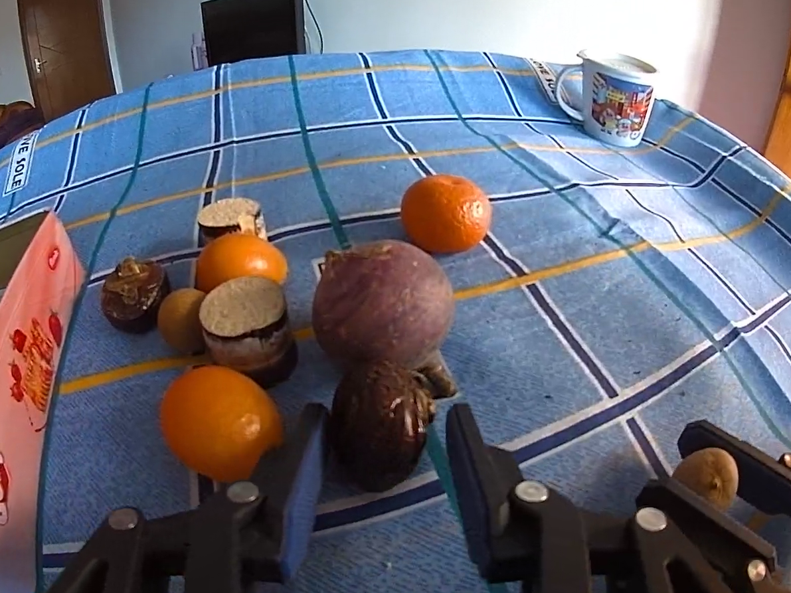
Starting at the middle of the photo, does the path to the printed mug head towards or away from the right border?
towards
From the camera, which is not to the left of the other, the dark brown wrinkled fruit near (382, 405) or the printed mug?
the printed mug
